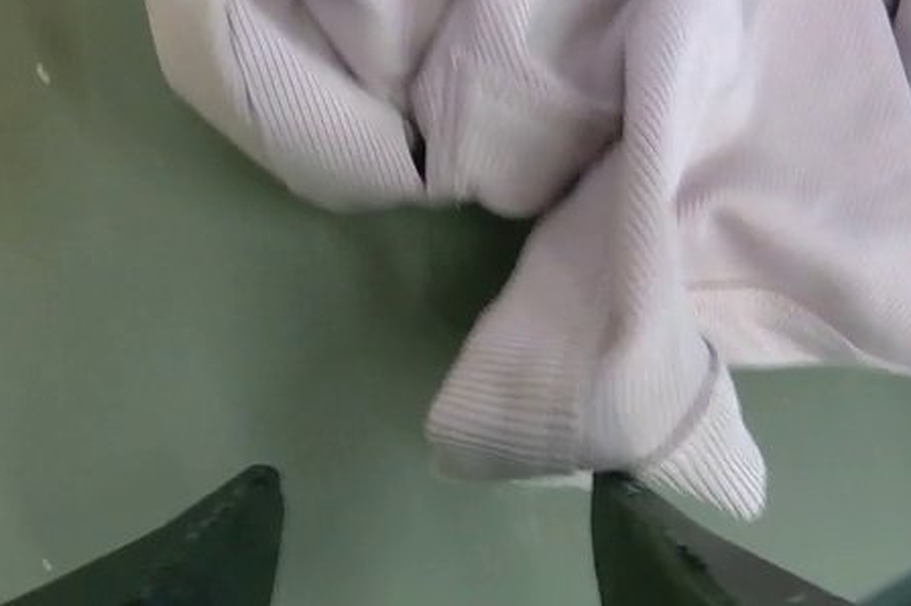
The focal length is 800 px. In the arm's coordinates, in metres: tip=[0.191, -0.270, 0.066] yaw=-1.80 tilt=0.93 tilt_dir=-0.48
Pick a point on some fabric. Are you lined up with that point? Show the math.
Fabric: at (771, 114)
Going straight down, the gripper lands at: (367, 461)
Error right in the image ≈ 0.076 m
Error up in the image ≈ 0.076 m
Image right, in the arm's axes = (cos(yaw), sin(yaw)) = (cos(-1.80), sin(-1.80)) = (-0.227, -0.974)
Image up, in the arm's axes = (-sin(yaw), cos(yaw)) = (0.974, -0.227)
Move = error right * image right + error up * image up = 0.076 * (-0.227, -0.974) + 0.076 * (0.974, -0.227) = (0.057, -0.091) m
Target = tip + move = (0.191, -0.270) + (0.057, -0.091) = (0.248, -0.361) m
Distance to move = sqrt(0.057^2 + (-0.091)^2) = 0.107 m
Lined up (within 0.02 m)? 0.107 >= 0.02, so no
